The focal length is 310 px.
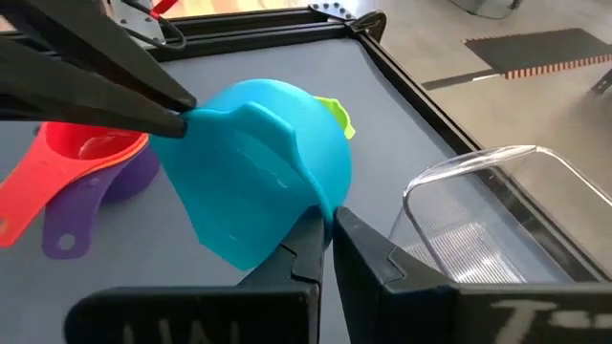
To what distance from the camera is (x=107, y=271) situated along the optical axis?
24.0cm

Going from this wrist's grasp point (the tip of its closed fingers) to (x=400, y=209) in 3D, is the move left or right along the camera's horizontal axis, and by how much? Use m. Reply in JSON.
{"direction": "right", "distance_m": 0.086}

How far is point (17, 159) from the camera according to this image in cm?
29.2

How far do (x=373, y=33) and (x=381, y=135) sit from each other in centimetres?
24.4

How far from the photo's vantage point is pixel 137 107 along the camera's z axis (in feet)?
0.312

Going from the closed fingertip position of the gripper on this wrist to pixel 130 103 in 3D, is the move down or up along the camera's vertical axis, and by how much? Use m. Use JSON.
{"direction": "up", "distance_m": 0.040}

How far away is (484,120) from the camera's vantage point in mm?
1842

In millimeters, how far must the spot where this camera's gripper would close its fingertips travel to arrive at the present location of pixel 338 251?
18

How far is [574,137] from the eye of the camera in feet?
6.098

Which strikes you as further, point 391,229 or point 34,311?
point 391,229

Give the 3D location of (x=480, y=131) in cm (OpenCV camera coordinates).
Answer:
(101.3, -24.3, 177.5)

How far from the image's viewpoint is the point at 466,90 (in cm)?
201.2

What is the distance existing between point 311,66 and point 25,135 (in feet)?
1.122

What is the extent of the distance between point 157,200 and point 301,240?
0.244 m

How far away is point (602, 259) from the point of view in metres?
0.274

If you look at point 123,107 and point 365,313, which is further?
point 123,107

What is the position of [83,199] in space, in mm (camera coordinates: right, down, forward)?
(-163, 19, 230)

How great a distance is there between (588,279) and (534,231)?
5.5 centimetres

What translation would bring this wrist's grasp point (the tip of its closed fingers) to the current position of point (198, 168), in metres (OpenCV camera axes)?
(-0.051, -0.021, 0.011)

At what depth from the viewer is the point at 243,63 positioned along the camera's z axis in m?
0.436

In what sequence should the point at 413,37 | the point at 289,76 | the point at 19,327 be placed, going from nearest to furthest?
the point at 19,327 → the point at 289,76 → the point at 413,37

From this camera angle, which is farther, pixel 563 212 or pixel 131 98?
pixel 563 212

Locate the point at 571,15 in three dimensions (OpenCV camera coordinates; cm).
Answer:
(262.2, -154.7, 302.8)

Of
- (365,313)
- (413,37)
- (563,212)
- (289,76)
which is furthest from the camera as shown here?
(413,37)

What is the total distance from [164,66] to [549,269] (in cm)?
49.0

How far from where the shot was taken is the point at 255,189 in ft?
0.399

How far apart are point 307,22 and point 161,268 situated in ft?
1.466
